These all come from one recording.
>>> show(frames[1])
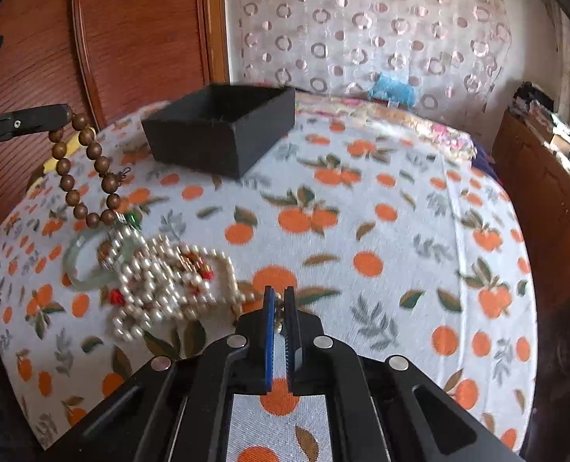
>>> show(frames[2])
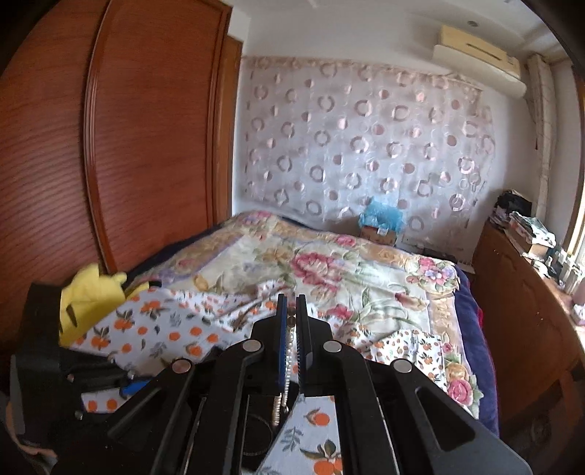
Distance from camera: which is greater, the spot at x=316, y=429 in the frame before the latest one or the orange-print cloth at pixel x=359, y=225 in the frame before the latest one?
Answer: orange-print cloth at pixel x=359, y=225 in the frame before the latest one
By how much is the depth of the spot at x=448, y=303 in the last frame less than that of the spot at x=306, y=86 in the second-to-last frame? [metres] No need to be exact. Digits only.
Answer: 0.98
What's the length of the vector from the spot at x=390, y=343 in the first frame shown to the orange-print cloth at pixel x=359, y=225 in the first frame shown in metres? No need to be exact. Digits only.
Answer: 0.09
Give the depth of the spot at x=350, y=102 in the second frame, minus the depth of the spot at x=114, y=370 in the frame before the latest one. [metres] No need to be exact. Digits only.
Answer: 1.43
